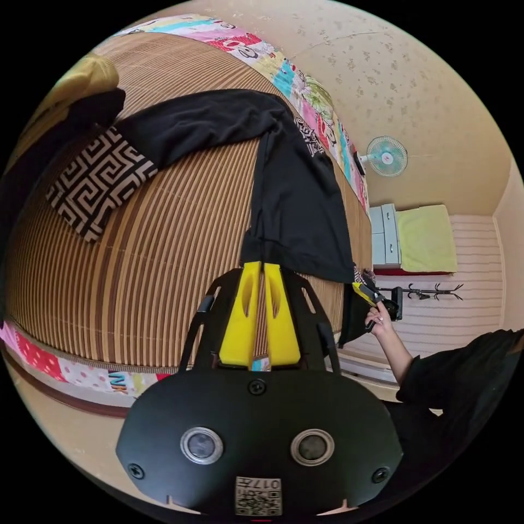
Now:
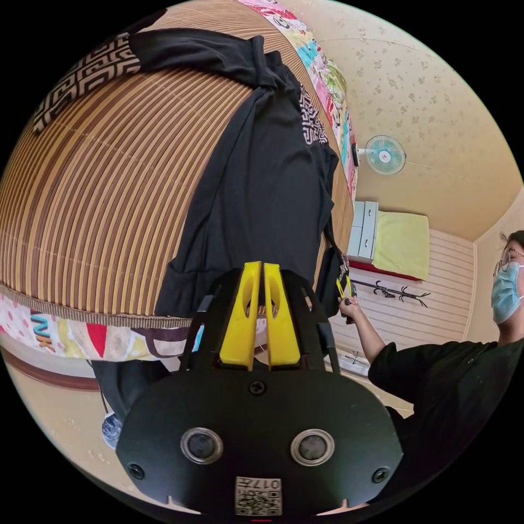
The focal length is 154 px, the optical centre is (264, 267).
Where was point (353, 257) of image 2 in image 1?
[381, 266]
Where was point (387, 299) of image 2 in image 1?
[423, 301]
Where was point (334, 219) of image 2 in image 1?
[351, 238]
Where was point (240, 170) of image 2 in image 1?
[252, 242]
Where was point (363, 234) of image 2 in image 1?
[386, 239]
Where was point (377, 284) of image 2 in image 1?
[410, 287]
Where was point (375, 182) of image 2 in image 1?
[386, 184]
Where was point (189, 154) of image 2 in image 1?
[209, 243]
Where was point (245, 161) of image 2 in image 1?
[254, 233]
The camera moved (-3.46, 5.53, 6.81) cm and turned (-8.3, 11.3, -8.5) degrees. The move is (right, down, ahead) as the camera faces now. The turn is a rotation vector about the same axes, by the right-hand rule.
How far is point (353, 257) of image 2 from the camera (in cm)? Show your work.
Match in image 1: (381, 266)
Lens distortion: too large to triangulate
Estimated depth ≈ 225.4 cm
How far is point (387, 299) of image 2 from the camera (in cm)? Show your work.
Match in image 1: (423, 301)
Lens distortion: too large to triangulate
Estimated depth ≈ 215.0 cm
